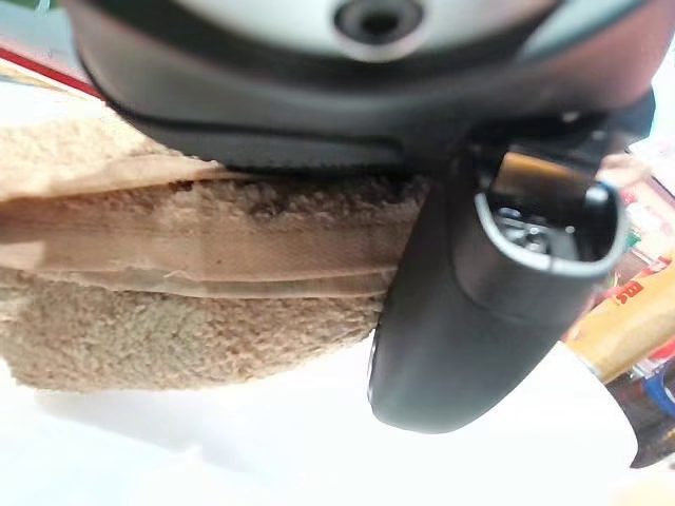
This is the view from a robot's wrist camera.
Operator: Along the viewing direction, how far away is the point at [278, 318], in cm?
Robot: 8.8 cm
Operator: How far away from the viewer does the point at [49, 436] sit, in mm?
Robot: 127 mm
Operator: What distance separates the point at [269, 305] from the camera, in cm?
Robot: 8.8 cm
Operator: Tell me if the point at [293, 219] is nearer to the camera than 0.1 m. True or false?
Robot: true
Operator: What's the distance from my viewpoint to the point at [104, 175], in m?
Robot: 0.080 m
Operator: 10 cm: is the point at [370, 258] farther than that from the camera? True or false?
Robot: false
